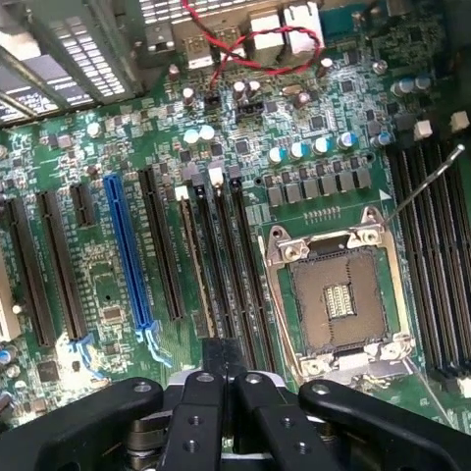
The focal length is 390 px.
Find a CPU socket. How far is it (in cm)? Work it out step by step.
Position in the image: (337, 295)
Edge pixels: (326, 233), (356, 383)
Span in pixels = sqrt((356 - 326)**2 + (383 - 233)**2) = 153 px
True span ~ 9.1 cm
Distance = focal length * true span / span in pixels = 390 * 9.1 / 153 = 23.2 cm
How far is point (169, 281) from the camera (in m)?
0.23
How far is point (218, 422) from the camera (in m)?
0.09
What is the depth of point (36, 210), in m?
0.23
